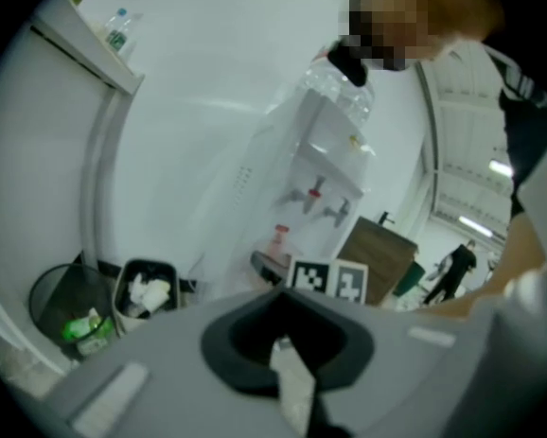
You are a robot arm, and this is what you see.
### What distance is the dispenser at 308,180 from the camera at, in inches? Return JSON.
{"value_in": 10.4}

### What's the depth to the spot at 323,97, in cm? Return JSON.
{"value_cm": 19.3}

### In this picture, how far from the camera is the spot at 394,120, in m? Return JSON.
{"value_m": 0.804}

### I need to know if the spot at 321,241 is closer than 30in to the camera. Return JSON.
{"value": true}

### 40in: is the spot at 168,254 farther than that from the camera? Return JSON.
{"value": false}

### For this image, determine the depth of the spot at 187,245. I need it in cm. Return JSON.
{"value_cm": 55.2}

